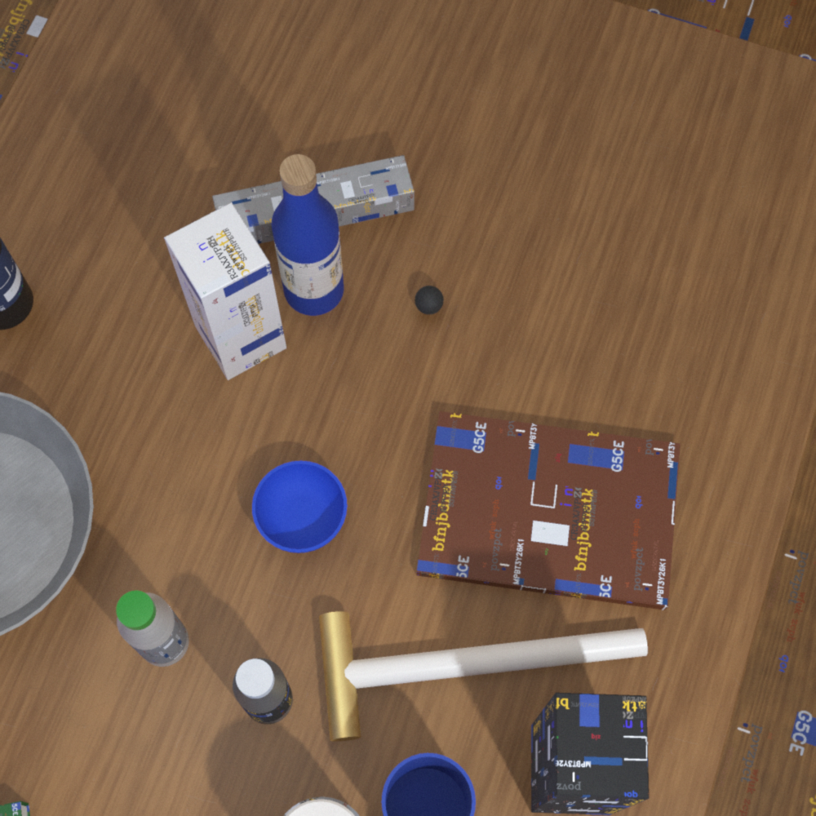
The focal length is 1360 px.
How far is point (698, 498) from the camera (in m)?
1.277
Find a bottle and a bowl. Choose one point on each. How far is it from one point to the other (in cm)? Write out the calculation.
Bottle: at (307, 241), depth ≈ 119.9 cm
Bowl: at (299, 507), depth ≈ 126.8 cm
Offset across the image ≈ 24.0 cm
Depth offset = 126.8 - 119.9 = 6.9 cm
Straight-line distance = √(offset across the image² + depth offset²) = √(24.0² + 6.9²) = 25.0 cm
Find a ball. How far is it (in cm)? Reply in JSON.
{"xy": [429, 299], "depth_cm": 131.6}
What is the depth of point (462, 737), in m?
1.200
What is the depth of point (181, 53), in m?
1.442
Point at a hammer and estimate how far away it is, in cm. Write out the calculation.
Position in the image: (448, 663)
Opposite edges: (325, 677), (646, 648)
Size in pixels = √((646 - 325)² + (677 - 648)²) = 322 px
Actual size ≈ 28.5 cm
Distance = focal length · actual size / size in pixels = 1360 · 28.5 / 322 = 120.4 cm
